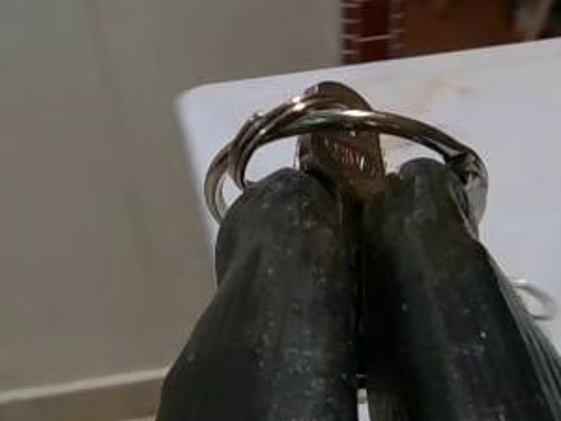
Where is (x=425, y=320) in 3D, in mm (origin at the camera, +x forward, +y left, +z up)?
(66, -12, -10)

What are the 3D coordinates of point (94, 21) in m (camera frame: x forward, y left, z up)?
(0.864, 0.215, 0.218)

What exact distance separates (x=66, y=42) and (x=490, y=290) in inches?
34.15

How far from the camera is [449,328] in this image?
0.064 meters

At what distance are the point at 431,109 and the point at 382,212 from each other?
393 mm

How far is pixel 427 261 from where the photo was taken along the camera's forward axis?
7.2 centimetres

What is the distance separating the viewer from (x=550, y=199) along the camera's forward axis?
0.378 m

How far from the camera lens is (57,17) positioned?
85.6cm

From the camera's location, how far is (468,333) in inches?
2.49

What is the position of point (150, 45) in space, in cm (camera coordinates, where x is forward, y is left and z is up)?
(88.6, 15.3, 19.4)

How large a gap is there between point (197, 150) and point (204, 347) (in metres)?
0.376

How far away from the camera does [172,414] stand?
0.207 feet

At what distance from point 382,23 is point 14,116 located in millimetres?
452

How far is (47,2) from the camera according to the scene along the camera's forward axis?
848mm

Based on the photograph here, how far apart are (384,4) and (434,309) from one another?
33.76 inches

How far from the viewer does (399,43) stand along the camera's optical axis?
90.6 centimetres

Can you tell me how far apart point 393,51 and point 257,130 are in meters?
0.833

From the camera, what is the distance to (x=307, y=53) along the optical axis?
0.917m
